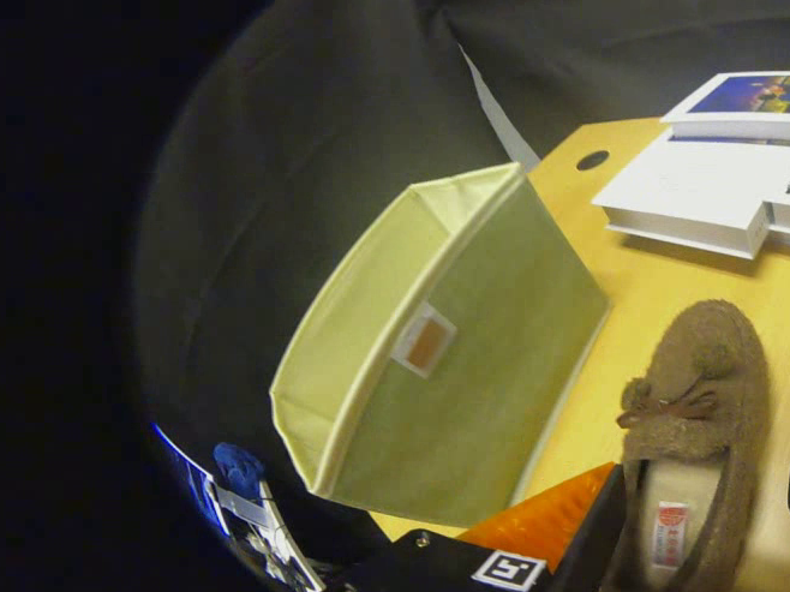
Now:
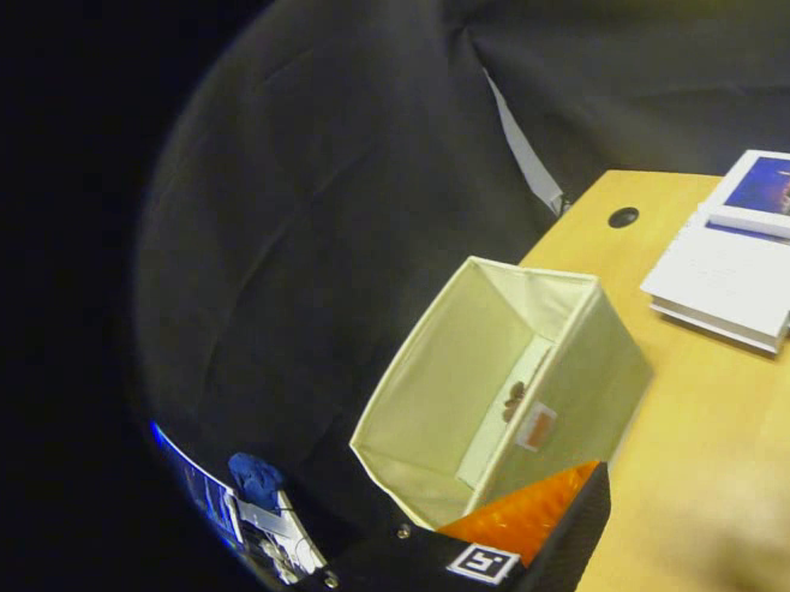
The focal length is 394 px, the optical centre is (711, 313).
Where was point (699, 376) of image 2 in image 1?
[665, 305]
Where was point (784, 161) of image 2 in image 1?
[756, 77]
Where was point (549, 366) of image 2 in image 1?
[443, 263]
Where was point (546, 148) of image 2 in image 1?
[520, 111]
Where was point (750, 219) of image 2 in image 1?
[717, 119]
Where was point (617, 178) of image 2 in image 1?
[591, 129]
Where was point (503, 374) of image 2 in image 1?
hidden
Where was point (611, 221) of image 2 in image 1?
[580, 165]
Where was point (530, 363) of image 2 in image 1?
hidden
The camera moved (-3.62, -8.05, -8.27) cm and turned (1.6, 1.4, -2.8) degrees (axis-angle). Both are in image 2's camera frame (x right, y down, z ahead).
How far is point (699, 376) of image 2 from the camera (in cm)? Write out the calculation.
Match in image 1: (665, 305)
Lens distortion: too large to triangulate
Depth ≈ 42.3 cm
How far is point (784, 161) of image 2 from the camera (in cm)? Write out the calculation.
Match in image 1: (756, 77)
Lens distortion: too large to triangulate
Depth ≈ 48.9 cm
